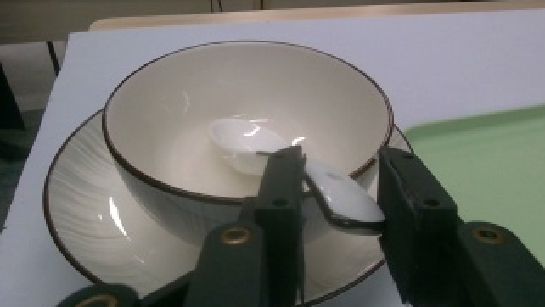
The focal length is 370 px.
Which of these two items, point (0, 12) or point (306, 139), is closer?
point (306, 139)

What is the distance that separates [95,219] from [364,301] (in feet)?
0.424

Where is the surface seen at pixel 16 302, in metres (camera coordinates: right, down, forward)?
(-0.110, 0.065, 0.169)

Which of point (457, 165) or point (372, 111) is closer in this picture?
point (372, 111)

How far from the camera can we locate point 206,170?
0.628ft

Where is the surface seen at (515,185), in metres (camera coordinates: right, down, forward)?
(0.151, 0.020, 0.215)

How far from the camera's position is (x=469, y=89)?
0.312 meters

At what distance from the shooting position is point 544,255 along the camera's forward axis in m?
0.177

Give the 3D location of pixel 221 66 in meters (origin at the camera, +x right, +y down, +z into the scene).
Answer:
(-0.026, -0.045, 0.195)

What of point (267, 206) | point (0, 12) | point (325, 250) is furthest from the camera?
point (0, 12)

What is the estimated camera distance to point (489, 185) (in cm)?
21.5

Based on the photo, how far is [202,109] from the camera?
0.641 feet

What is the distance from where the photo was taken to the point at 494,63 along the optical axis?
1.158 ft

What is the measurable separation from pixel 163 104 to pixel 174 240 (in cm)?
6.5

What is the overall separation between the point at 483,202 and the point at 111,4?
4.602 feet

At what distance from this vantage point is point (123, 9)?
4.364 ft

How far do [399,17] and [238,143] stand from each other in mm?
348

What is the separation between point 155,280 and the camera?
0.159 meters

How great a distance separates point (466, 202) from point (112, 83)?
27.6cm

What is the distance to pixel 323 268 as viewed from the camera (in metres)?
0.151

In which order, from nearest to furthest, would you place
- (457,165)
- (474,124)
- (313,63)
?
(313,63) < (457,165) < (474,124)

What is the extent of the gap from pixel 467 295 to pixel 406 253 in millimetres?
15

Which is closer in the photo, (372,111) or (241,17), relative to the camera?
(372,111)
